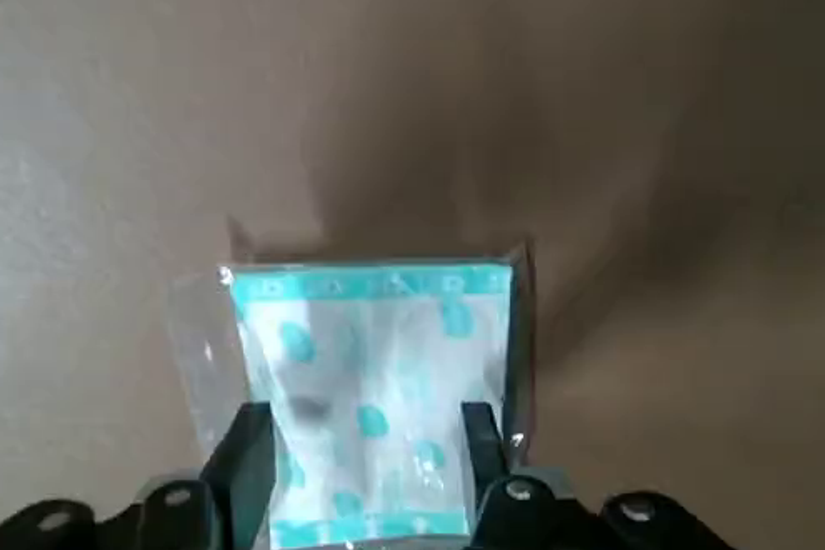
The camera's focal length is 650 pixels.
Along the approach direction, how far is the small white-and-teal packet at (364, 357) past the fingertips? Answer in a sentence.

In the pointing direction, the distance still to close between the jaws and the small white-and-teal packet at (364, 357) is 0.6 centimeters.

